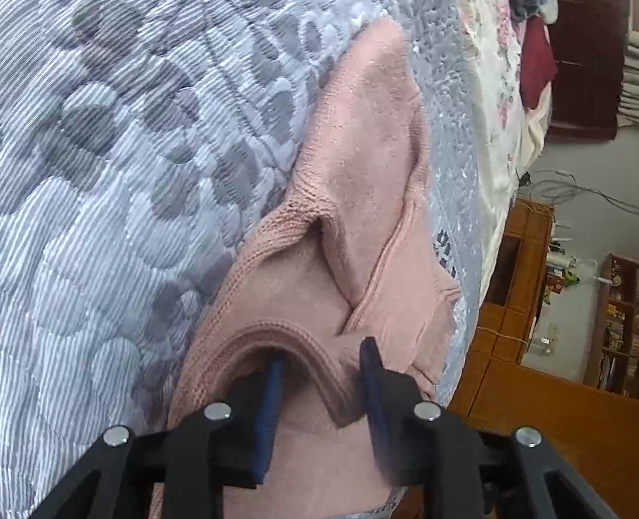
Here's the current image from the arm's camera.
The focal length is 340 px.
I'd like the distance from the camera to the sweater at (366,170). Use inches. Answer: 8.1 in
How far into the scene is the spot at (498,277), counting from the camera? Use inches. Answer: 76.7 in
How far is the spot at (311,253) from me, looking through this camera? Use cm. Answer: 18.0 cm
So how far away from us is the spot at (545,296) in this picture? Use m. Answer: 2.251 m
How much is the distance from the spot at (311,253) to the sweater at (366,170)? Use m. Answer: 0.068 m
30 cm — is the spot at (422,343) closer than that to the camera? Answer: No
